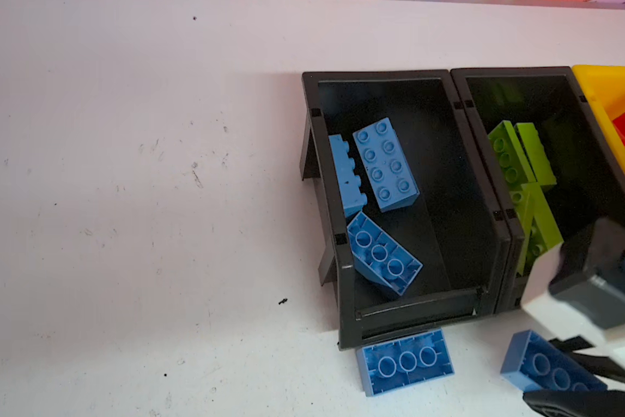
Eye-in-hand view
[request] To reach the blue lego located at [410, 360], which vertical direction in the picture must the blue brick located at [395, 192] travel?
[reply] down
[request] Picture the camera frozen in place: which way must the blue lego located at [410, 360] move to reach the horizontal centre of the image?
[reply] left
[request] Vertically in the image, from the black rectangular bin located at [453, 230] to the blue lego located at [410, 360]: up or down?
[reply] down
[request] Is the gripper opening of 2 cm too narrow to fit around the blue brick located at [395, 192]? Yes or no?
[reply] yes
